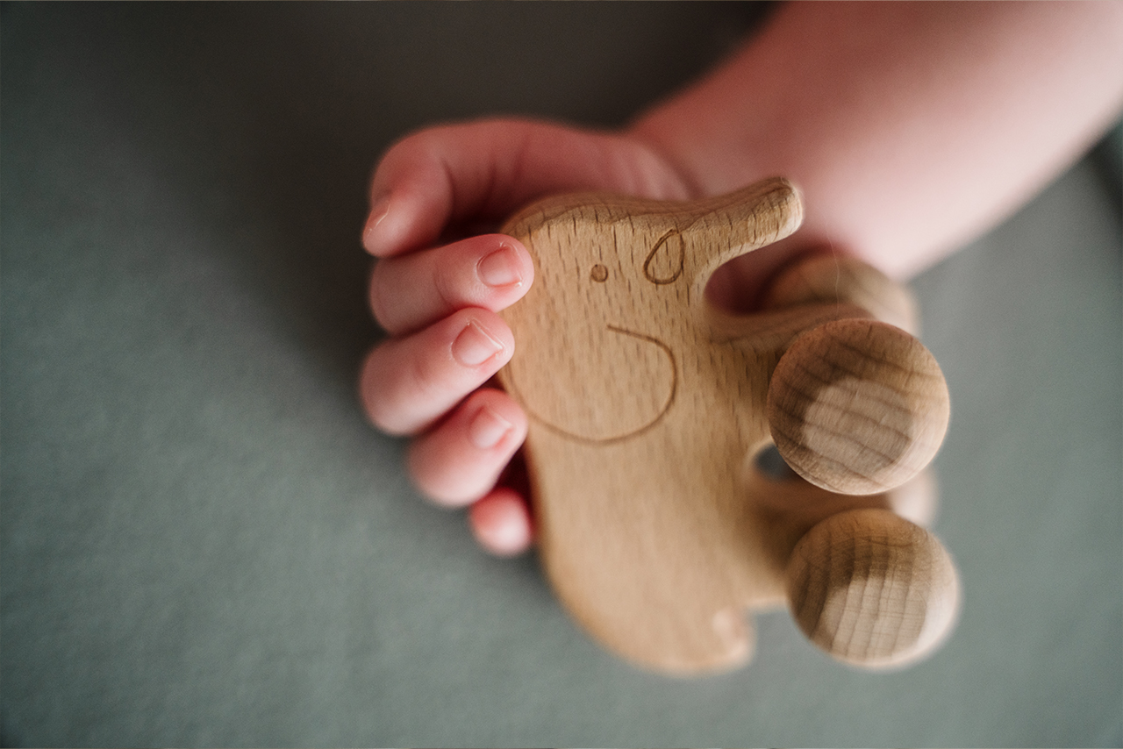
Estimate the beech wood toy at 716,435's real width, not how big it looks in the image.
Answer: 3.2 in wide.
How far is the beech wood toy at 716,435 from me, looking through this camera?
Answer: About 5.1 in from the camera.
